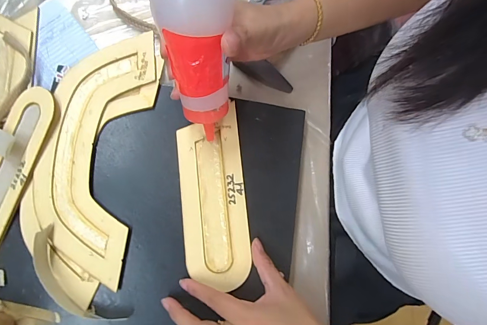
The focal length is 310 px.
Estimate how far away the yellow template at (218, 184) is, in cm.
34.6
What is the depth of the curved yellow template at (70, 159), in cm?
34.8
